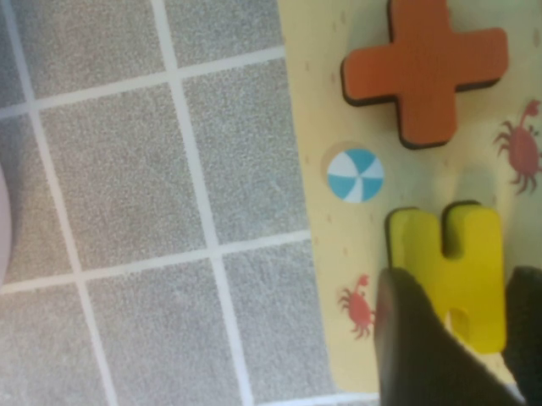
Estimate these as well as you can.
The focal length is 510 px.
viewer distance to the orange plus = 0.111 m
